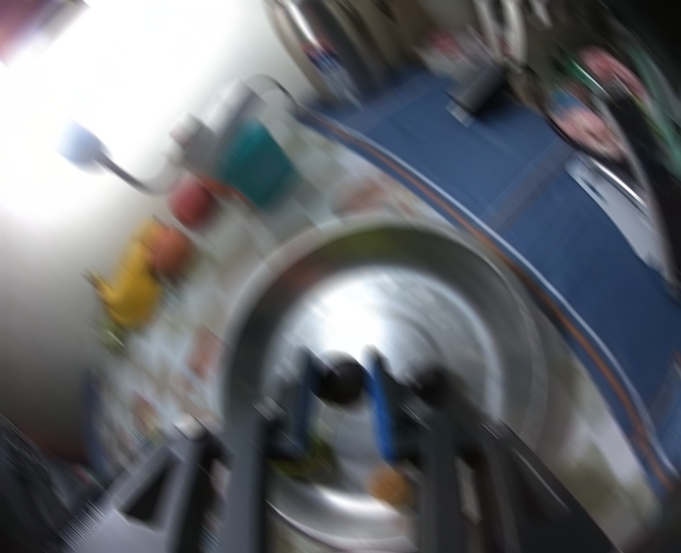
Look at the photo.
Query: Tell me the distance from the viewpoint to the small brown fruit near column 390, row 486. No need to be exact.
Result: Around 122 millimetres.
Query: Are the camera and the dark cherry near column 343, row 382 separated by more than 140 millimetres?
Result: No.
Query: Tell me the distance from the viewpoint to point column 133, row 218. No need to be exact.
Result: Around 367 millimetres.
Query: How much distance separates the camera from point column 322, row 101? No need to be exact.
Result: Around 350 millimetres.
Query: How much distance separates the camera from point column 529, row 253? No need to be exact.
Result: Around 153 millimetres.
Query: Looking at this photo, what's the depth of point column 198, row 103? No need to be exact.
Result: Around 304 millimetres.
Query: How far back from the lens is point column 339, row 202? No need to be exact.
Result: Around 250 millimetres.
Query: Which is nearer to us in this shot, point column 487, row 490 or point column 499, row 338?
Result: Point column 487, row 490.
